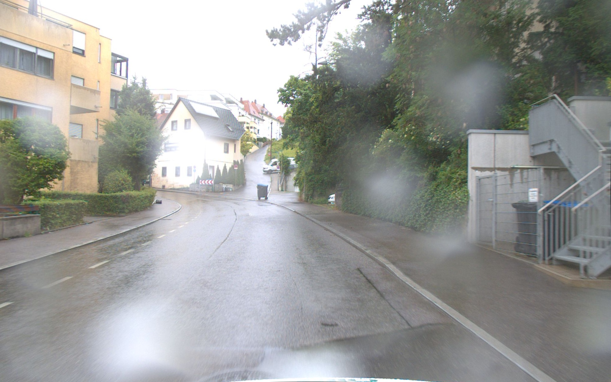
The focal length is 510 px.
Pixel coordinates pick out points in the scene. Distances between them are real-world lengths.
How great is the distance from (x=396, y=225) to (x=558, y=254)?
32.2ft

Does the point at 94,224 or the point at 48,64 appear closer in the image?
the point at 94,224

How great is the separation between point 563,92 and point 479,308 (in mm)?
12475

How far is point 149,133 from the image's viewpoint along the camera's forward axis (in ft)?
104

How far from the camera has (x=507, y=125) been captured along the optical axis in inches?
594

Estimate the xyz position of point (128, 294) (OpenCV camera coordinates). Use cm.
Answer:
(-264, 148, 745)

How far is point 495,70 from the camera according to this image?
16.0 m

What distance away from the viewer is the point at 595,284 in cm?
820

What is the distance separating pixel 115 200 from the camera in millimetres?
24936

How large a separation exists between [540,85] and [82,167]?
2356 cm

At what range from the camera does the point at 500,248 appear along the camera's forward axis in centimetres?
1183

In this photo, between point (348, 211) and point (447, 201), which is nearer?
point (447, 201)

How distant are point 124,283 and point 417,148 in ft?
42.2

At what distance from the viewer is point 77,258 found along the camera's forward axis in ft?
36.6

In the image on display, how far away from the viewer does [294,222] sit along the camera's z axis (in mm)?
22826

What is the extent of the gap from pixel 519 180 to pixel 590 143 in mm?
2774

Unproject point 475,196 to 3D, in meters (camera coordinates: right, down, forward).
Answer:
(4.25, 0.22, 13.21)

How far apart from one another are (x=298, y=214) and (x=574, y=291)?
72.6ft

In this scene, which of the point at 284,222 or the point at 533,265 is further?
the point at 284,222

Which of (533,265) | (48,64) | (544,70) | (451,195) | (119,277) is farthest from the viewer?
(48,64)

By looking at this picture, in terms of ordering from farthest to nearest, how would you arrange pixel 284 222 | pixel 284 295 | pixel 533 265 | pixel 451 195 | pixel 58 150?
1. pixel 284 222
2. pixel 58 150
3. pixel 451 195
4. pixel 533 265
5. pixel 284 295

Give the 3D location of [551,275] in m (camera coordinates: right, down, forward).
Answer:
(4.19, 1.46, 8.96)

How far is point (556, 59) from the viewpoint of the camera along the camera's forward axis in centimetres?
1599
